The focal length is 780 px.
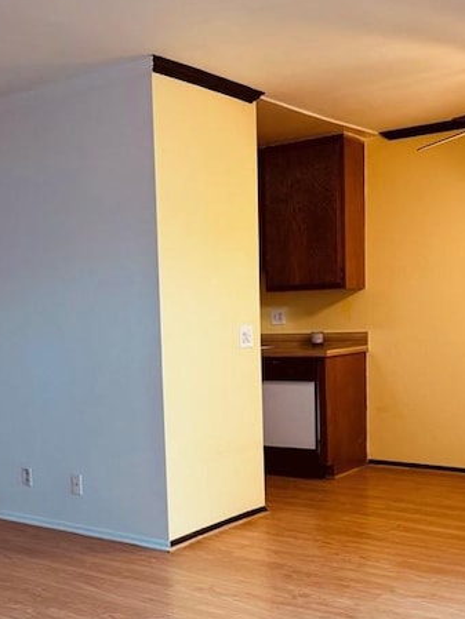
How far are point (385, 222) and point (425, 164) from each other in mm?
490

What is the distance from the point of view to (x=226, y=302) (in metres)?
4.33

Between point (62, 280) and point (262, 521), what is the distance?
178 cm

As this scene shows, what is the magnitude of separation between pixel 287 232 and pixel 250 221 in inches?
58.9

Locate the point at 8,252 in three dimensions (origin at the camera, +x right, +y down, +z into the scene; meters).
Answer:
(-1.29, -0.32, 4.50)

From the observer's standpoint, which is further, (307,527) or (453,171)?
(453,171)

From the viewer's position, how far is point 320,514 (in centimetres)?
454

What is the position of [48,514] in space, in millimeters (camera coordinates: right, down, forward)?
(-1072, 1198, 4387)

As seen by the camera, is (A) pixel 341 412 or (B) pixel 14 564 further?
(A) pixel 341 412

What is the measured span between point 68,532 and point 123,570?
2.51ft

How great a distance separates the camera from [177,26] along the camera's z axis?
3433mm

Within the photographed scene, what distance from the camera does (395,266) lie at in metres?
5.89

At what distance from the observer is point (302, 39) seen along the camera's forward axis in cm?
365

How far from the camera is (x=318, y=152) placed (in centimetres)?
581

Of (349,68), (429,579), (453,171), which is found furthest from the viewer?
(453,171)

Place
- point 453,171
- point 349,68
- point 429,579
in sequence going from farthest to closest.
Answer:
point 453,171
point 349,68
point 429,579

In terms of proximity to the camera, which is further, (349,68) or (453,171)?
(453,171)

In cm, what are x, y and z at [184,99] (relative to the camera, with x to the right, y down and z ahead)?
(-25, -105, 407)

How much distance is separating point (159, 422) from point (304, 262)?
242 cm

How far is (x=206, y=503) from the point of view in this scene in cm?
414

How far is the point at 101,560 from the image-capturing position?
3.76 meters

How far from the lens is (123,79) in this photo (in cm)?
396

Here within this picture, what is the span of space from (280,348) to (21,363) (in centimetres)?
233
